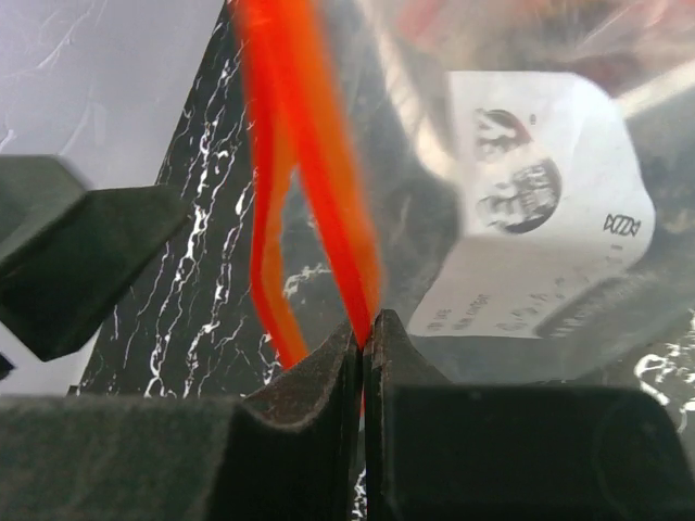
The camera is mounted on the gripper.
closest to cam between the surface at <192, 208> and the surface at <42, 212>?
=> surface at <42, 212>
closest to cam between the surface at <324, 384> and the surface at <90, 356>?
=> surface at <324, 384>
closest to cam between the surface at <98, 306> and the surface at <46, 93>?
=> surface at <98, 306>
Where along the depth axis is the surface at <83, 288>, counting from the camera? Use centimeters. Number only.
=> 17.6
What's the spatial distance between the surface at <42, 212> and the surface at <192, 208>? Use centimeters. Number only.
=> 48.0
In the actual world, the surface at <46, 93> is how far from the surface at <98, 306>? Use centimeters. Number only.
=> 47.6
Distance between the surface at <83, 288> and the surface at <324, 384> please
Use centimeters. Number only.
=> 12.8
